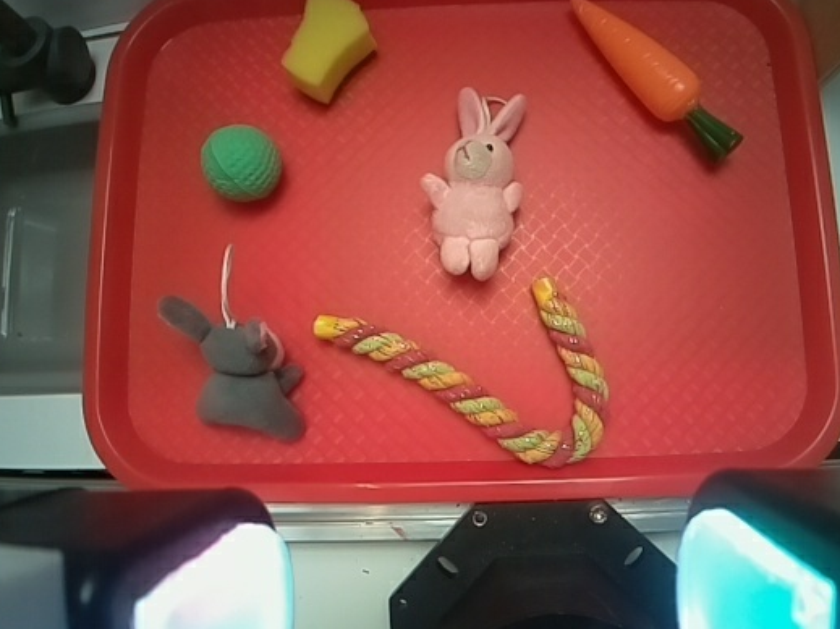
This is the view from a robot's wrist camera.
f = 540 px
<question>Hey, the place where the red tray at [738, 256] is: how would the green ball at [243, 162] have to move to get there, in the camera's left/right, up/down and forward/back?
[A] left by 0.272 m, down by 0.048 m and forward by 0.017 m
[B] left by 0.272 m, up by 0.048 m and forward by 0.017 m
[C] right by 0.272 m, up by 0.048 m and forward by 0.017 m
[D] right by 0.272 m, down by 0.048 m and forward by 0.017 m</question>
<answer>[D]</answer>
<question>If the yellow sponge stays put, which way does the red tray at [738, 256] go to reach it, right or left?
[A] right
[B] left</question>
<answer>[B]</answer>
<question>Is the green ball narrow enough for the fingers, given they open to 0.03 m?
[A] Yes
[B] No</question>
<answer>[B]</answer>
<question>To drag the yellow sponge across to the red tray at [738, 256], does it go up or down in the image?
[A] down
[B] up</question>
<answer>[A]</answer>
